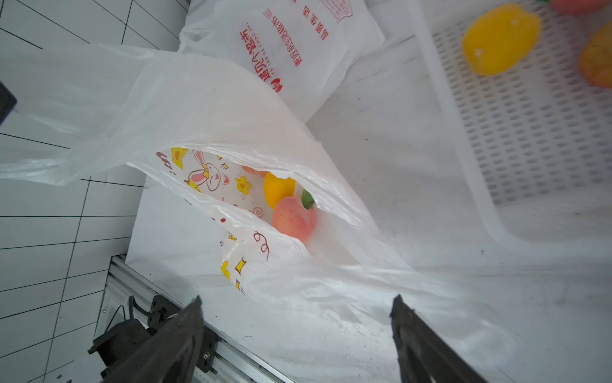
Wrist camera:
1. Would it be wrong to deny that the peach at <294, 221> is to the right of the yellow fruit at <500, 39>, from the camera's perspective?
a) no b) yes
a
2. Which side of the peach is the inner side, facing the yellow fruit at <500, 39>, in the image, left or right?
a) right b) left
a
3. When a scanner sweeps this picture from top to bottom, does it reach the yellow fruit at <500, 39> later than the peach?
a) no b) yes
a
